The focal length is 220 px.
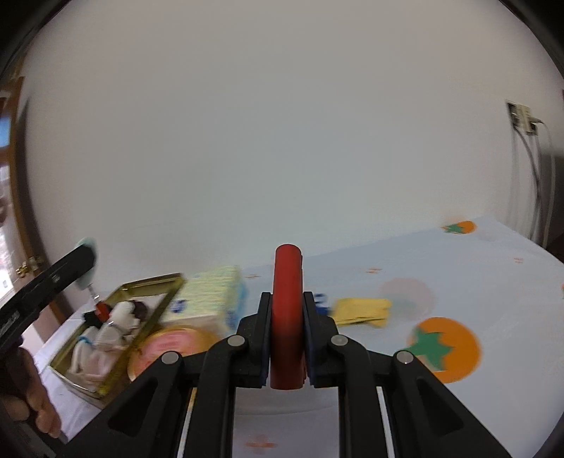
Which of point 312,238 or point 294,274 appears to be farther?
point 312,238

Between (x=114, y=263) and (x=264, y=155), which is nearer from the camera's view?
(x=264, y=155)

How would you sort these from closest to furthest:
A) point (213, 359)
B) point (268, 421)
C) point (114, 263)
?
point (213, 359) < point (268, 421) < point (114, 263)

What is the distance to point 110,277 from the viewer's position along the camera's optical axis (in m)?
0.49

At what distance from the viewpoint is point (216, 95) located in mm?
309

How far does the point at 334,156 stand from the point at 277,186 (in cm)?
11.3

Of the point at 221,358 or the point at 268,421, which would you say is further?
the point at 268,421

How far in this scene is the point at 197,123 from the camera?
33.2 centimetres

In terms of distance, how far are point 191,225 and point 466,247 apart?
1.696 ft

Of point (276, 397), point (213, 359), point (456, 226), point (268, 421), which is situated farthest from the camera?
point (456, 226)

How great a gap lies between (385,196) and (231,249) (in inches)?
12.45

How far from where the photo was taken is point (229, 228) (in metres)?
0.41

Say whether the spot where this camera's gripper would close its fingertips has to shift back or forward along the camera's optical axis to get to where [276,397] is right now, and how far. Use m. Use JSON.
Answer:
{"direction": "forward", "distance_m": 0.034}

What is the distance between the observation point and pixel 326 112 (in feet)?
1.02

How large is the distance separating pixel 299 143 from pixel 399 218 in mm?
235

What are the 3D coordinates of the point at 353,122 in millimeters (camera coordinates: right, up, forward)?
(117, 201, 314)

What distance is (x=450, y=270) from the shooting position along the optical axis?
0.24 metres

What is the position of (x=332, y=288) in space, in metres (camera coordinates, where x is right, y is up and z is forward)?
(0.069, -0.067, 0.301)

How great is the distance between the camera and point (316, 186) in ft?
1.21

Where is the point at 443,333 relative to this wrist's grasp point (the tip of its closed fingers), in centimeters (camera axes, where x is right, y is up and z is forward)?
(16.0, -5.7, 3.2)

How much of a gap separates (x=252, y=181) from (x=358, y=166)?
18.8 centimetres

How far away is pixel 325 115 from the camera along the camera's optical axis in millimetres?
315

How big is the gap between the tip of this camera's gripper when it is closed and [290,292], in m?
0.02

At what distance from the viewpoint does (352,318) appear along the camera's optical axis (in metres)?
0.22

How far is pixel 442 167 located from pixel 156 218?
603mm

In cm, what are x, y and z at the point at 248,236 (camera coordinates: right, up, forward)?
(-6.9, 1.0, 41.5)

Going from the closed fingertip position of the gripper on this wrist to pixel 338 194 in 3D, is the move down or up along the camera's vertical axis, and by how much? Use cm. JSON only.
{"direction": "up", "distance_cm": 11.9}
